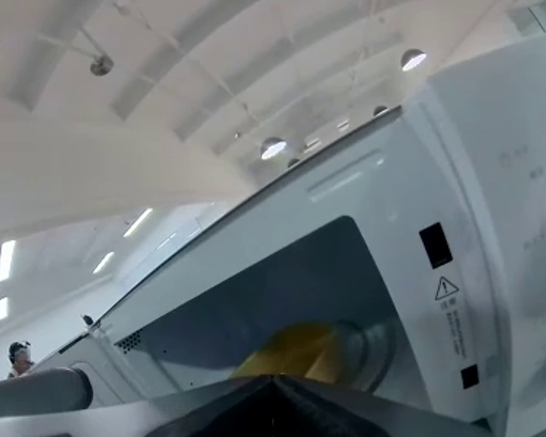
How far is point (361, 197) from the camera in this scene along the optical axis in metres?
0.103

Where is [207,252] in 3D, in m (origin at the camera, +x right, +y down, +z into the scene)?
(-0.041, 0.021, 0.133)

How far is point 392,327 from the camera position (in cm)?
22.8

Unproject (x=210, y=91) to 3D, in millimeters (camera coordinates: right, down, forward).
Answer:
(-1077, -2278, 3691)

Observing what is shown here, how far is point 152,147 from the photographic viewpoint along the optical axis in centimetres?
340.7

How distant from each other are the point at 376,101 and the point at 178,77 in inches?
177.10

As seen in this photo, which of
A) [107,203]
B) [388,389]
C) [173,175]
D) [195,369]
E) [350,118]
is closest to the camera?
[388,389]

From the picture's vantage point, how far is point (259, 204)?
0.387 ft

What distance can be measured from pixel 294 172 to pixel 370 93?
6.239 m

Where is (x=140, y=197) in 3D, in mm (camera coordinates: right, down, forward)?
(-1790, -344, 2774)

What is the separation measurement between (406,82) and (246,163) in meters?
4.548

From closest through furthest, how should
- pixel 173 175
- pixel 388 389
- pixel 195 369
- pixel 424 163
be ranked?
pixel 424 163
pixel 388 389
pixel 195 369
pixel 173 175

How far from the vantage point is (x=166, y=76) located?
2.915 m

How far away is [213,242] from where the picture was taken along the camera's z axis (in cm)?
13.0

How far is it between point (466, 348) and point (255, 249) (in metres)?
0.145

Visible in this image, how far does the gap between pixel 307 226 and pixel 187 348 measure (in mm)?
296

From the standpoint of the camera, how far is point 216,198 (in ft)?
15.275

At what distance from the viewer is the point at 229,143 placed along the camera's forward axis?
5175mm

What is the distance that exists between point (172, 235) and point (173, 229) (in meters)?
0.173

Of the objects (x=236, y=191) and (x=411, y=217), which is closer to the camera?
(x=411, y=217)

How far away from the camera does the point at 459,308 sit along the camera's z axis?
0.302ft

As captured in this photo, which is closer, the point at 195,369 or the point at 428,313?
the point at 428,313

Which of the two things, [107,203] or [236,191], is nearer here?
[107,203]
